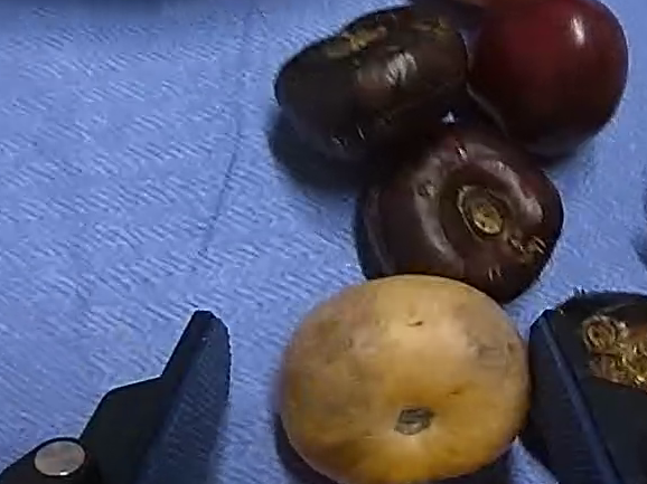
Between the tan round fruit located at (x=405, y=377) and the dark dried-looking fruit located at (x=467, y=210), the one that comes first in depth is the tan round fruit.
